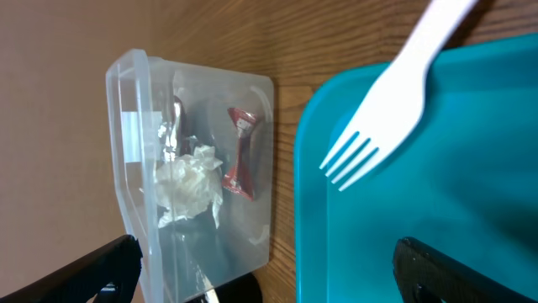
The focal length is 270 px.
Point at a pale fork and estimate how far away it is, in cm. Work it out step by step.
Location: (385, 119)
Endpoints: (379, 76), (423, 105)
Span in the image = √((423 - 379)² + (105 - 76)²) = 53 px
Real span ≈ 2.1 cm
Depth = focal length × real span / span in the image = 270 × 2.1 / 53 = 10.7 cm
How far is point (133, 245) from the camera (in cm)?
9.1
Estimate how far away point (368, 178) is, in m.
0.148
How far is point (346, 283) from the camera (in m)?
0.167
